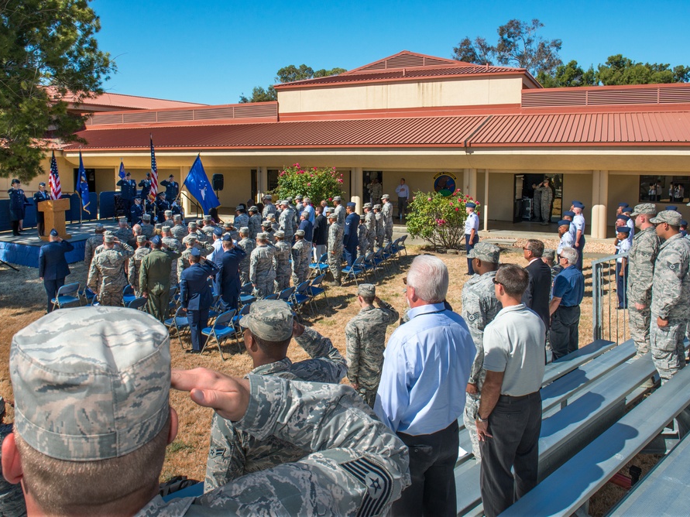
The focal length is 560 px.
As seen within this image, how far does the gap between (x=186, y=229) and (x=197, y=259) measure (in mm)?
5063

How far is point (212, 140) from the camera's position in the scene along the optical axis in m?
24.1

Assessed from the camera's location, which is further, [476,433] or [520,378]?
[476,433]

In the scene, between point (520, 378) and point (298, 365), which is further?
point (520, 378)

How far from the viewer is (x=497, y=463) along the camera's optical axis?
143 inches

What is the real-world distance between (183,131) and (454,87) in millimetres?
13261

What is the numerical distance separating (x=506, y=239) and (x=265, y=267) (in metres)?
10.6

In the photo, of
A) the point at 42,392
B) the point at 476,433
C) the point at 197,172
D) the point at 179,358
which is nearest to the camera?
the point at 42,392

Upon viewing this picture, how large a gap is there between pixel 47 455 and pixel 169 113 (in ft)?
102

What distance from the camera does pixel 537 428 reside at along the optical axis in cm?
383

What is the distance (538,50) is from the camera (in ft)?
184

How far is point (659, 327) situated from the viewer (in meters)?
5.75

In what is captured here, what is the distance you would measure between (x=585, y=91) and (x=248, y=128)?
14.8 meters

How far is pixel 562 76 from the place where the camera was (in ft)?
165

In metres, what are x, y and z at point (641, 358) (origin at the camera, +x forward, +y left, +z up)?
(6.22, -3.30, -1.11)

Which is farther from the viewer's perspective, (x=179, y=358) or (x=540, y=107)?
(x=540, y=107)

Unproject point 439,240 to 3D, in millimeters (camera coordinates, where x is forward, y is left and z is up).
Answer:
(16519, -2797, 540)

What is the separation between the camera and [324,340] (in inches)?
136

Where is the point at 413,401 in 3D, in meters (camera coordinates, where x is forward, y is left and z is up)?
(3.13, -0.38, -0.80)

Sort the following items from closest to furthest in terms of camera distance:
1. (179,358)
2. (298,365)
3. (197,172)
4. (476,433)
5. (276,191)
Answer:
(298,365)
(476,433)
(179,358)
(197,172)
(276,191)

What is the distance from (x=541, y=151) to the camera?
712 inches

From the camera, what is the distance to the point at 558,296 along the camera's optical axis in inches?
273

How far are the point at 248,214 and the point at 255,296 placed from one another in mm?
5982
